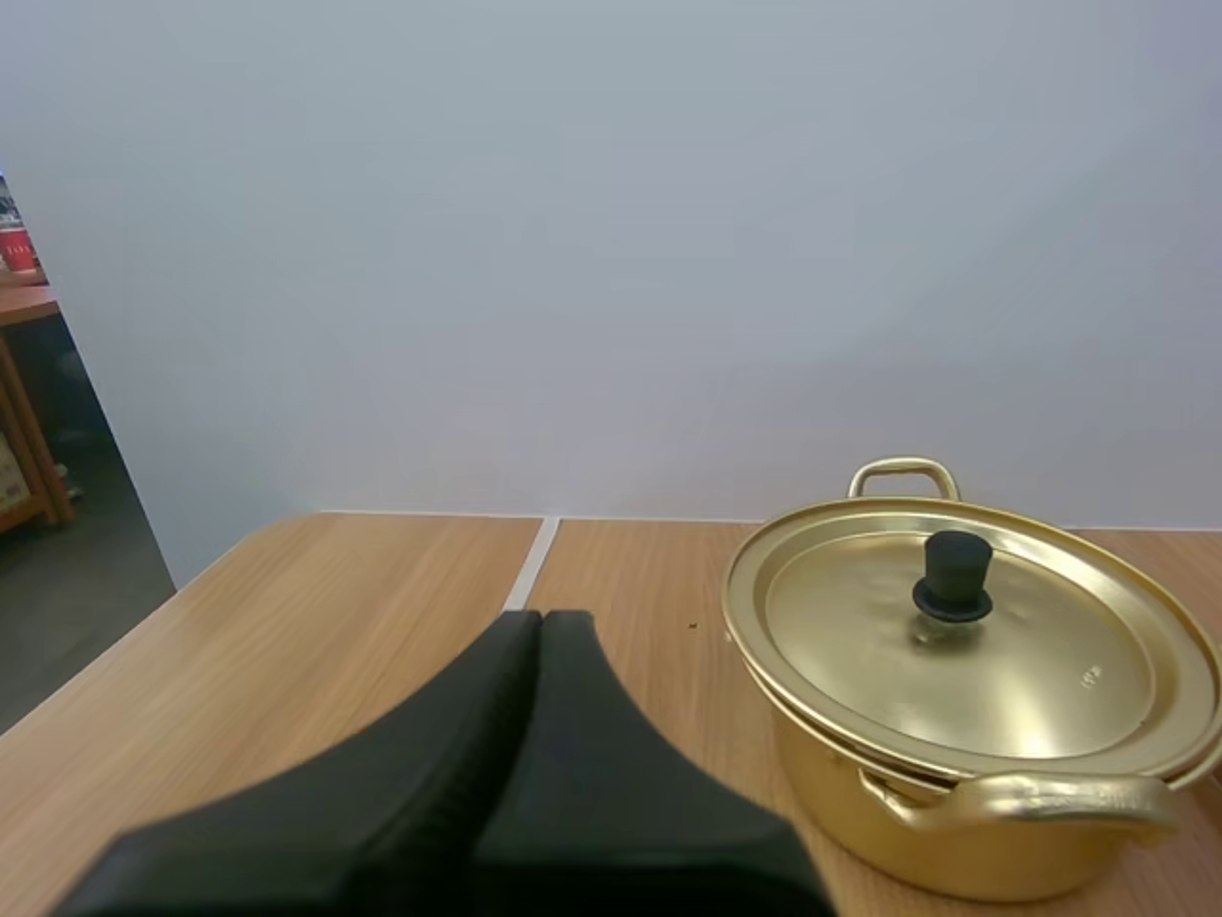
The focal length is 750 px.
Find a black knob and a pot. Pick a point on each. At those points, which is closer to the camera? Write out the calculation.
Black knob: pixel (951, 593), depth: about 26.7 cm
Pot: pixel (995, 698), depth: about 23.6 cm
Comparison: 23.6 < 26.7
Answer: pot
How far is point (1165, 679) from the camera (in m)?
0.246
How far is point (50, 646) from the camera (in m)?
1.644
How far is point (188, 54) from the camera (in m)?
0.428
